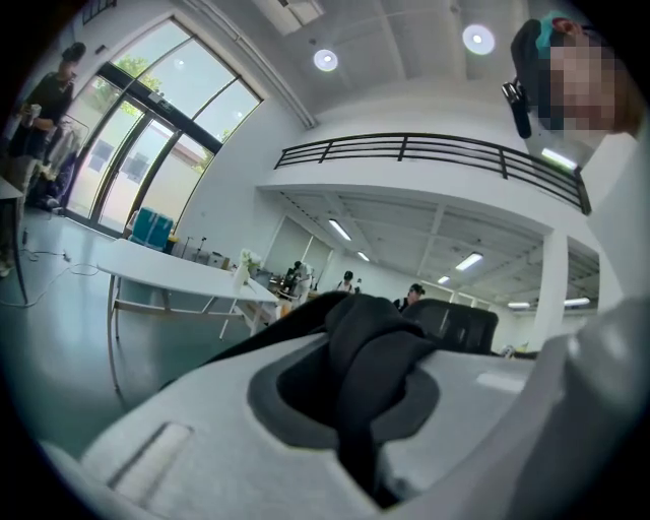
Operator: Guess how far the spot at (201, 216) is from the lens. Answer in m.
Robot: ~2.56 m
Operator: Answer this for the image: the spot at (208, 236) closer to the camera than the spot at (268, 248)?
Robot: yes
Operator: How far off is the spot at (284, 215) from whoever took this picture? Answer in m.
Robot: ~4.12 m
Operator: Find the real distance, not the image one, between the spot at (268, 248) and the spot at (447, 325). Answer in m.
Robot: ~4.19 m
